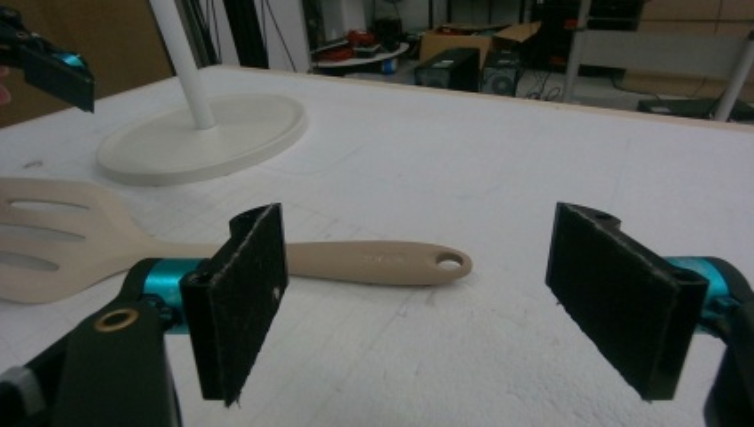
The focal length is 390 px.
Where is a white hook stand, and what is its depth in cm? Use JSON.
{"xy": [203, 141], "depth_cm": 37.0}
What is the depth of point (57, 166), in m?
0.380
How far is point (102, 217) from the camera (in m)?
0.239
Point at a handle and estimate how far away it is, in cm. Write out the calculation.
Location: (372, 262)
Edge pixels: (379, 241), (379, 283)
Size in pixels = 283 - 241 = 42 px
Real size ≈ 2.2 cm
Depth = focal length · real size / size in pixels = 390 · 2.2 / 42 = 20.4 cm
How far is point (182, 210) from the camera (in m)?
0.289
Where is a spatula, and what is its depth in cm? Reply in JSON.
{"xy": [73, 242], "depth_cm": 23.0}
